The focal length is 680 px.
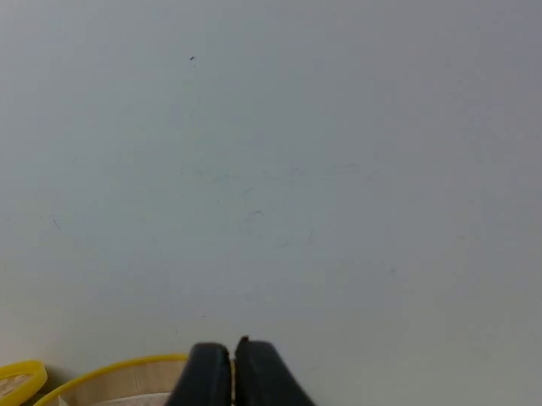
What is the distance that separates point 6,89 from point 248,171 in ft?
0.93

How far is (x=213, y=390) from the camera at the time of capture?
9.5 cm

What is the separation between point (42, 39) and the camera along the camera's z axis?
0.69 metres

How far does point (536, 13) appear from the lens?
57.3cm

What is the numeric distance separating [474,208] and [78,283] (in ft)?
1.47

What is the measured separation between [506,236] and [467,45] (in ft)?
0.58

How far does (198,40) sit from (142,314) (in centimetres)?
32.3

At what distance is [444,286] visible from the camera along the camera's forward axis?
670 mm

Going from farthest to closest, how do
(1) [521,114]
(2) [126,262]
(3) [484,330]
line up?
(2) [126,262] → (3) [484,330] → (1) [521,114]

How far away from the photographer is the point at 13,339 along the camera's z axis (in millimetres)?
841

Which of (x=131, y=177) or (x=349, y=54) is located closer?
(x=349, y=54)

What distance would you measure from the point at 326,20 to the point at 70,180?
329mm

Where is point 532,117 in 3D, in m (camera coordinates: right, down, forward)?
(0.219, -0.072, 0.600)

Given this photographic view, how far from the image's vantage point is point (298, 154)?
66.2 cm

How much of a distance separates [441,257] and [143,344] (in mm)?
356

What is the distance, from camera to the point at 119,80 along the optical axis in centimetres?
68.3

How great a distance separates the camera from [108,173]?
2.373 ft

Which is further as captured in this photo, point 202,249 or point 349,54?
point 202,249

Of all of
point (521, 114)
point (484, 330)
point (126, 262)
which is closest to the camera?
point (521, 114)

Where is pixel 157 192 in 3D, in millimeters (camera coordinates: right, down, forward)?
(-121, -12, 716)

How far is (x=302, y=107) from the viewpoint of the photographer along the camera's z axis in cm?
64.6

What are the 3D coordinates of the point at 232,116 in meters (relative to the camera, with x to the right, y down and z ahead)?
(-0.038, -0.085, 0.666)

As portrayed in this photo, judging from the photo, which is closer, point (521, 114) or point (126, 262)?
point (521, 114)
